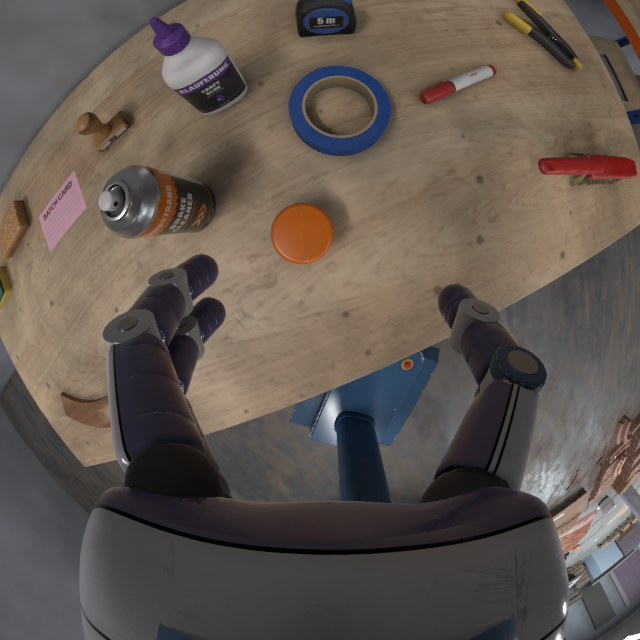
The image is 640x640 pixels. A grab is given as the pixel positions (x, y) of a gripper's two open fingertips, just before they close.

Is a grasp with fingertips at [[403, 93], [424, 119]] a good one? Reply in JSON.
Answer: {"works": false, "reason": "misses"}

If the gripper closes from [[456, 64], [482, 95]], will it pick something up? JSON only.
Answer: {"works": true}

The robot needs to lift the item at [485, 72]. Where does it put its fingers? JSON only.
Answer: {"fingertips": [[450, 73], [467, 95]]}

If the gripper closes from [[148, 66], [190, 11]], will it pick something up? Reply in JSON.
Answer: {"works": true}

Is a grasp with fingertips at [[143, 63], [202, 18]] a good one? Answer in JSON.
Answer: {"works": true}

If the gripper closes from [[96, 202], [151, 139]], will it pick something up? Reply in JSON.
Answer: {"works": false, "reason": "slips"}

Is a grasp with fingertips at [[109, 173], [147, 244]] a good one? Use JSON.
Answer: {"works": true}

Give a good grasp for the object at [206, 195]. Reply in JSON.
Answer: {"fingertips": [[106, 230], [161, 166]]}

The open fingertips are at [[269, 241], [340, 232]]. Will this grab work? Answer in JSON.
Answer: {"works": true}

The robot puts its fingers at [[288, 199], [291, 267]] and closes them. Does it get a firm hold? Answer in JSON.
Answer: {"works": true}

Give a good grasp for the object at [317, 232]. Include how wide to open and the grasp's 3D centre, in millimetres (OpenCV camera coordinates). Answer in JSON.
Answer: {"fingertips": [[295, 196], [312, 269]], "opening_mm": 85, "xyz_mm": [-17, -96, 300]}

